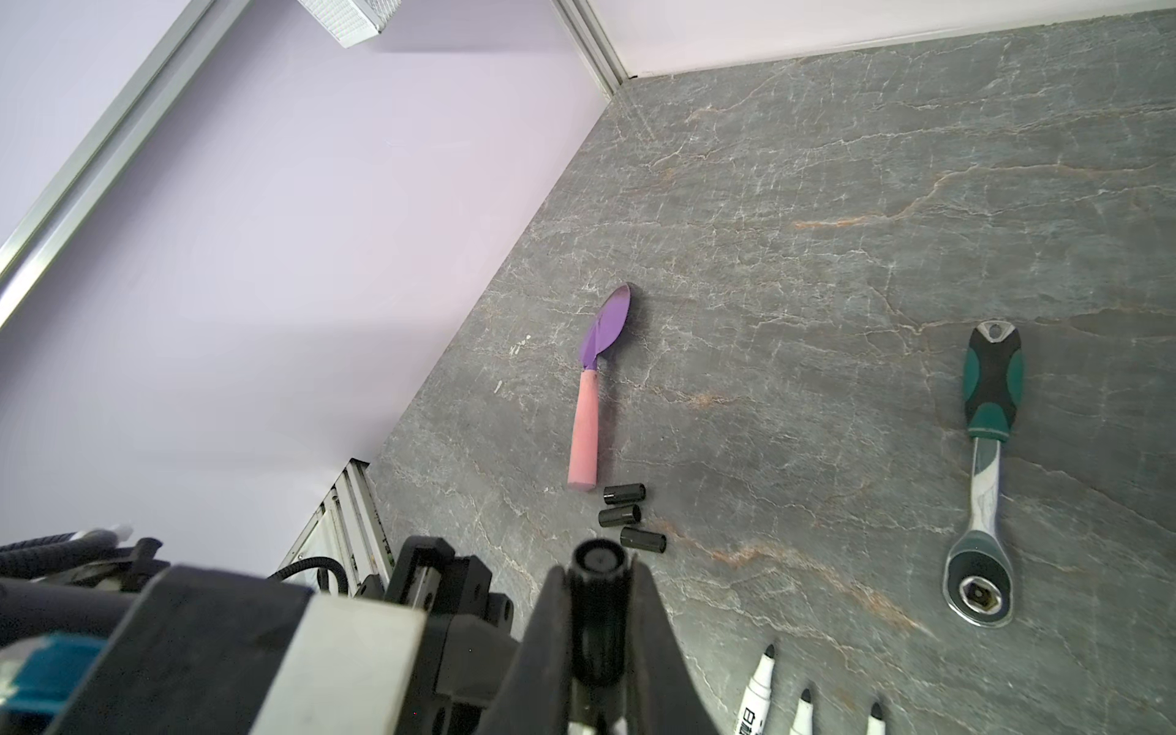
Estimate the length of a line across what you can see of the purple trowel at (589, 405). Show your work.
True span: about 19.2 cm
Edges: (574, 488), (611, 294)
Span in the image = sqrt((611 - 574)^2 + (488 - 294)^2) = 197 px
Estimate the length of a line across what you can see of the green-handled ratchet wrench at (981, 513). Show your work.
True span: about 15.5 cm
Edges: (976, 625), (990, 320)
Span in the image = sqrt((990 - 976)^2 + (625 - 320)^2) = 305 px
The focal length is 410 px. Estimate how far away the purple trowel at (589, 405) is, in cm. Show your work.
Distance from the camera = focal length * true span / span in the image = 410 * 19.2 / 197 = 40.0 cm
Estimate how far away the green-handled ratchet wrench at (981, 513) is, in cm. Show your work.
Distance from the camera = focal length * true span / span in the image = 410 * 15.5 / 305 = 20.8 cm
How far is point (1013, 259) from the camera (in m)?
0.258
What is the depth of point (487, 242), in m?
0.636
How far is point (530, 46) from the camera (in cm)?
58.5
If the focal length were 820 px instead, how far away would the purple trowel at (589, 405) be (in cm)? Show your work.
Distance from the camera = focal length * true span / span in the image = 820 * 19.2 / 197 = 79.9 cm
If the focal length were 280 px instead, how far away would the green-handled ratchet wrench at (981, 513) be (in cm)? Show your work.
Distance from the camera = focal length * true span / span in the image = 280 * 15.5 / 305 = 14.2 cm
